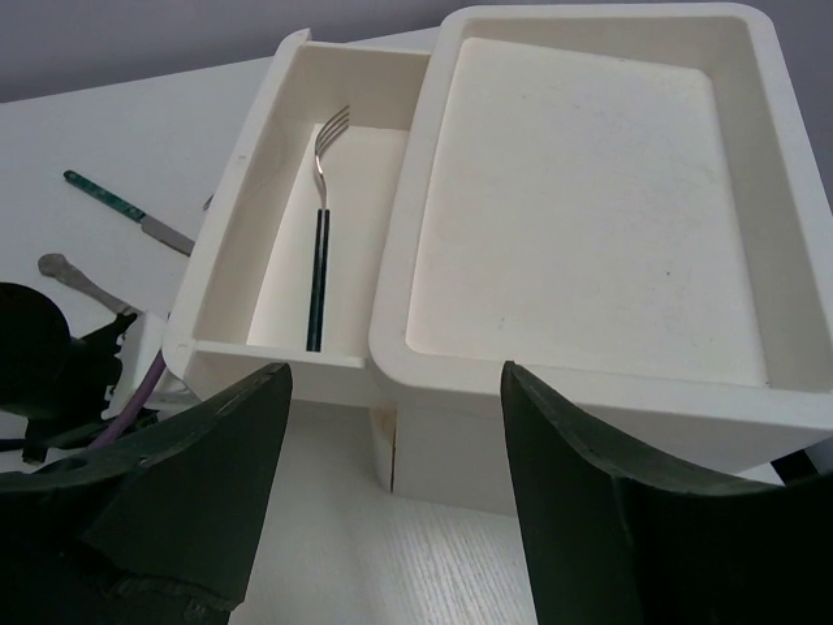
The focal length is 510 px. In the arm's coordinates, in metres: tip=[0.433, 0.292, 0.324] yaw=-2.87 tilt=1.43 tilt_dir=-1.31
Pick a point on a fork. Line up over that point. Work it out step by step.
Fork: at (333, 129)
Going straight down, the gripper lands at: (380, 536)
Offset right in the picture ≈ -0.051 m
Offset up in the picture ≈ 0.262 m
Picture right, in the arm's axes = (cos(yaw), sin(yaw)) = (cos(-2.87), sin(-2.87)) = (-0.963, -0.268)
Picture up, in the arm's axes = (-sin(yaw), cos(yaw)) = (0.268, -0.963)
Move = offset right · picture right + offset up · picture up = -0.051 · (-0.963, -0.268) + 0.262 · (0.268, -0.963) = (0.119, -0.239) m
Goal = tip + move = (0.433, 0.292) + (0.119, -0.239) = (0.552, 0.053) m
Length of the move = √(0.119² + (-0.239)²) = 0.267 m
Already lined up (within 0.02 m)? 0.267 ≥ 0.02, so no
